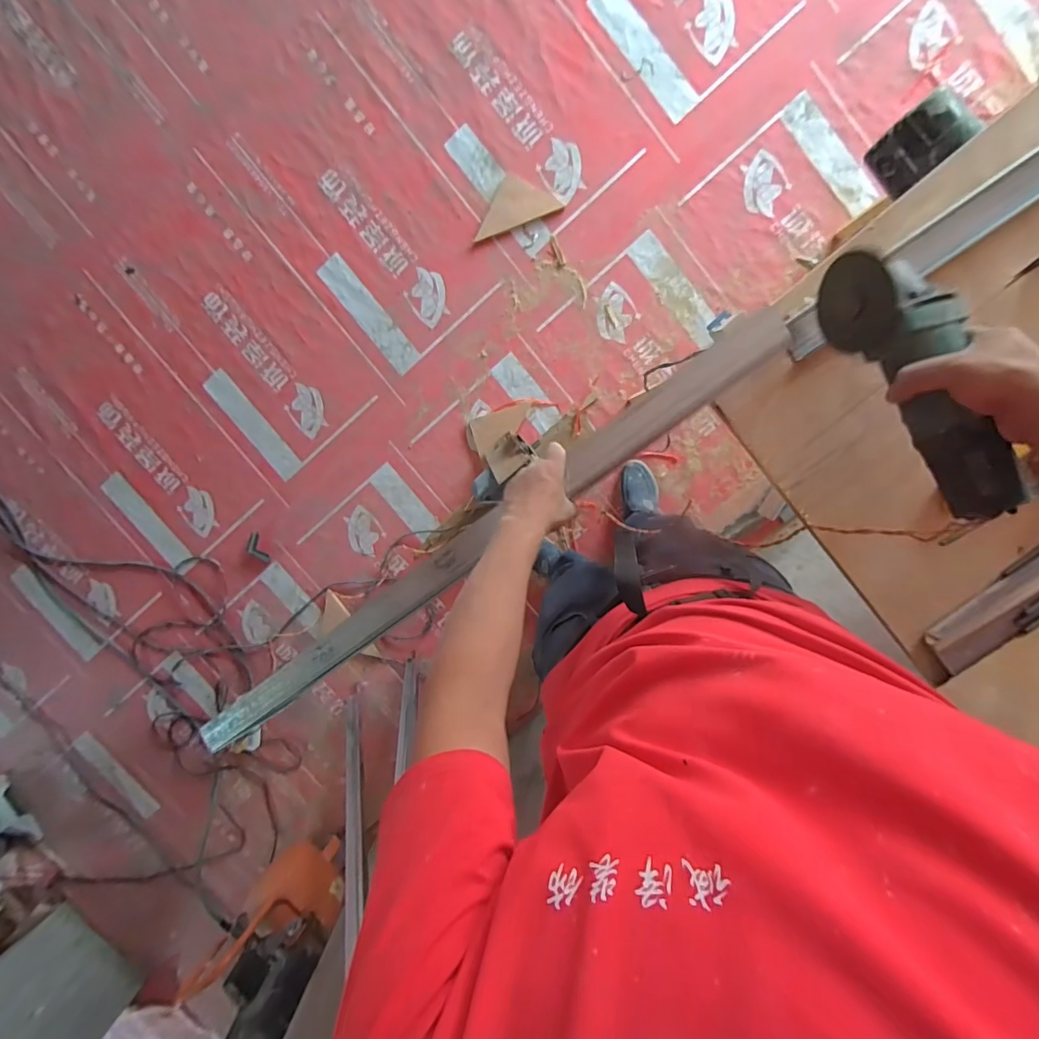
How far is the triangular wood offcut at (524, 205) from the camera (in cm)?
135.4
